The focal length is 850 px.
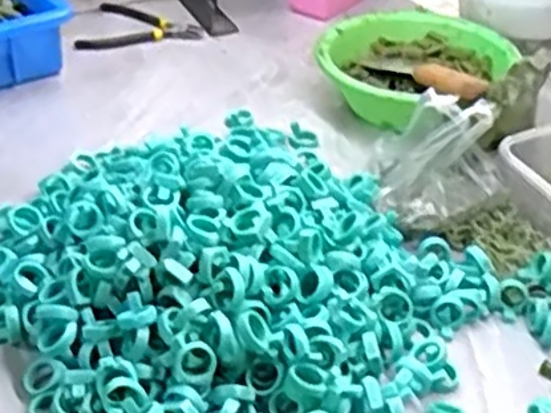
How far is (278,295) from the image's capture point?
589 mm

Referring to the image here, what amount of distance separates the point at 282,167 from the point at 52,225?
0.618 feet

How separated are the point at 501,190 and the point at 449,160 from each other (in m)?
0.050

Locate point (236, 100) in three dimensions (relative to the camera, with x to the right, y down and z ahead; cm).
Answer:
(-4.2, -11.5, 92.6)

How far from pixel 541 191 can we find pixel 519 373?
0.575 feet

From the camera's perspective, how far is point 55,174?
768mm

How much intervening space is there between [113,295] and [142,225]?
6.2cm

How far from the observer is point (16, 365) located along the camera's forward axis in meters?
0.592

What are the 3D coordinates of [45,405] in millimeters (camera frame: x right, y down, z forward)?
(-155, 134, 562)

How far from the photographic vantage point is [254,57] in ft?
3.240

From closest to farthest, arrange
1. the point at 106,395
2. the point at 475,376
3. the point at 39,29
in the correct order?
the point at 106,395 → the point at 475,376 → the point at 39,29

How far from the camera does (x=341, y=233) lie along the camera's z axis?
2.050 feet

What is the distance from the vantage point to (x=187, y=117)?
90.2 cm

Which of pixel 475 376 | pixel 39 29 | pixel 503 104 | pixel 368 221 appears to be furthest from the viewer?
pixel 39 29

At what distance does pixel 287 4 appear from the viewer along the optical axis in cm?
111.5

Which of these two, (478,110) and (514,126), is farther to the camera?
(514,126)

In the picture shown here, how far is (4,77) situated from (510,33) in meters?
0.563

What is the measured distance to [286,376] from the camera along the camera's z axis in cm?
55.3

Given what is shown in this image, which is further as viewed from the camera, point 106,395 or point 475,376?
point 475,376

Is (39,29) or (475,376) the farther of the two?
(39,29)

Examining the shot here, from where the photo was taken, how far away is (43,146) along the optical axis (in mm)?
825

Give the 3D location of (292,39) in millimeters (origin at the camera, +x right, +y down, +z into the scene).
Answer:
(21, -205, 1051)

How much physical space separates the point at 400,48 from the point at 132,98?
30.1 cm
